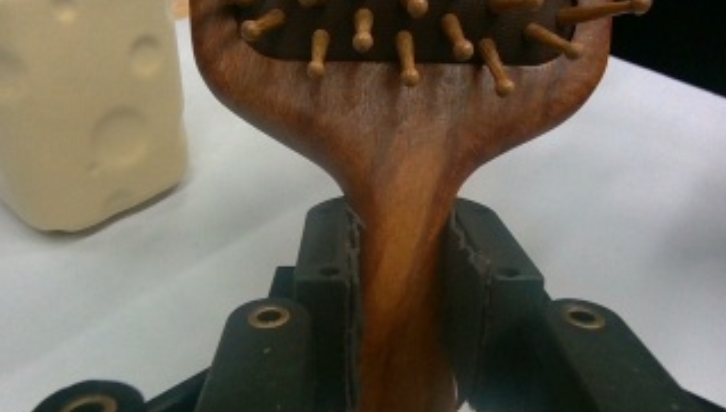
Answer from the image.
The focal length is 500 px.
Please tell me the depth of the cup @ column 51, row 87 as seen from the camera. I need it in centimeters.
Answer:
17.7cm
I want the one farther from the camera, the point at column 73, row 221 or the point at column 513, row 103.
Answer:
The point at column 73, row 221
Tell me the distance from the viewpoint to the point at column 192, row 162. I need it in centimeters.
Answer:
28.0cm
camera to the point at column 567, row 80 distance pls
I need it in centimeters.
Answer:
8.3cm
